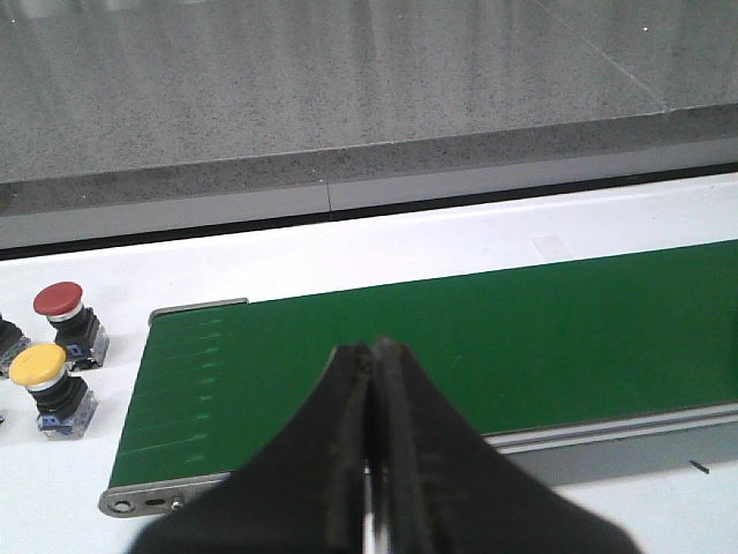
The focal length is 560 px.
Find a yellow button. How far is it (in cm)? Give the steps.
Location: (39, 362)
Opposite edges: (10, 365), (62, 365)
Span in pixels = 62 - 10 = 52 px
Actual span ≈ 3.6 cm
Distance from the camera = focal length · actual span / span in pixels = 560 · 3.6 / 52 = 38.8 cm
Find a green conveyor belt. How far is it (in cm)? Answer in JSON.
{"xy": [629, 335], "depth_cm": 40.8}
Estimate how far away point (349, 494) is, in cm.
6.8
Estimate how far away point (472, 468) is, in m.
0.072
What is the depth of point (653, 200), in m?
0.655
